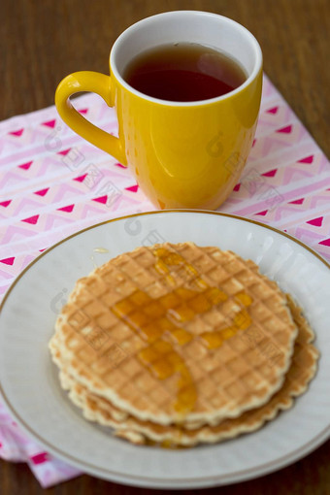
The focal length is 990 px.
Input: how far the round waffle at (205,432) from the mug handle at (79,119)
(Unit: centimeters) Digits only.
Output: 22.4
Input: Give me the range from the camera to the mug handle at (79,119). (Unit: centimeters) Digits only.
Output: 60.8
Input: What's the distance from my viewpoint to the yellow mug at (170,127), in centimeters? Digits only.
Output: 56.1
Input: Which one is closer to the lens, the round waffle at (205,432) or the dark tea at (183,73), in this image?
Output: round waffle
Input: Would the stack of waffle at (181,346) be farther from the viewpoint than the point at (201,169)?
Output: No.
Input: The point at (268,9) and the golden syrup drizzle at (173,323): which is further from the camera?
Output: point at (268,9)
